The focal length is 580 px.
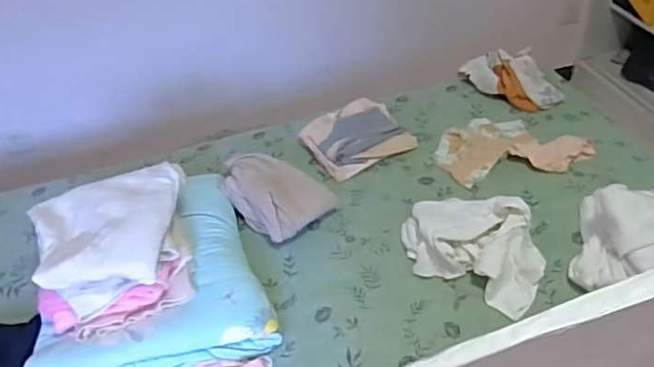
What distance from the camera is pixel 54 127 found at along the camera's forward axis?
2096 millimetres

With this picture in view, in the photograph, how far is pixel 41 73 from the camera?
204.0cm

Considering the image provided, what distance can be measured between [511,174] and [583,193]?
0.170 meters

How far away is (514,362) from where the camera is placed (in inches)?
15.90

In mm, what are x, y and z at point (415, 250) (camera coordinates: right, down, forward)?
(192, 144, 1244)

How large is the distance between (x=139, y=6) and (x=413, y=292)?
4.928ft

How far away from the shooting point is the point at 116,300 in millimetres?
1084

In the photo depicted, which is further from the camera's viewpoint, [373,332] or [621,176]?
[621,176]

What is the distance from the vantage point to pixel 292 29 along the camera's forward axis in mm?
2182

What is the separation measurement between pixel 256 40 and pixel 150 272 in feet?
4.340

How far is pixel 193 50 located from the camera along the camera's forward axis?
2.169m

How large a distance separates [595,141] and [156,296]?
3.589 feet

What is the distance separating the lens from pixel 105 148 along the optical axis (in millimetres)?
2170

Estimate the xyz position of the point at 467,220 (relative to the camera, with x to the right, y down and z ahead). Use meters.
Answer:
(0.303, 0.079, 1.238)

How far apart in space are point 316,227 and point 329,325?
0.264 m

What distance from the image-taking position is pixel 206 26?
7.070 feet

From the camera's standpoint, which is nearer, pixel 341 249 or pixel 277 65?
pixel 341 249

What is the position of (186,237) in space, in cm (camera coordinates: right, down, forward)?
(-29.1, 11.4, 123.4)

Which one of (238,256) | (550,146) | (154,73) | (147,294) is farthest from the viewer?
(154,73)

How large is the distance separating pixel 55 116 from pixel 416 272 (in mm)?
1501

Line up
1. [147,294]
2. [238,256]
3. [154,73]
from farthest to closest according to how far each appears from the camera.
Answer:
[154,73], [238,256], [147,294]

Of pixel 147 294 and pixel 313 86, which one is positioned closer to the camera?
pixel 147 294

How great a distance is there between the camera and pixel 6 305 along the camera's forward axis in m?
1.294
